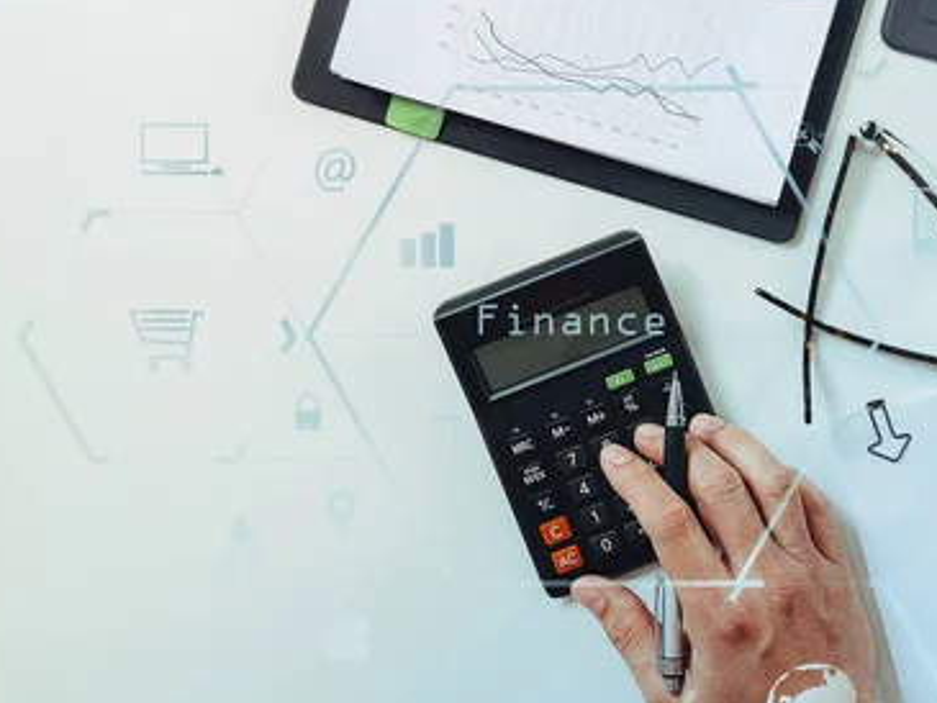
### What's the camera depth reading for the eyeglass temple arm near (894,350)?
0.895 metres.

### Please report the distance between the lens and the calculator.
0.882 metres.

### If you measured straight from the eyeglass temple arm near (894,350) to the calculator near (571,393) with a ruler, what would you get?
0.148 metres.

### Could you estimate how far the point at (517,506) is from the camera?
0.879 metres.

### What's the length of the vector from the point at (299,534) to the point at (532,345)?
0.141 metres.

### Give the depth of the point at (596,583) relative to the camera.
0.878 metres.

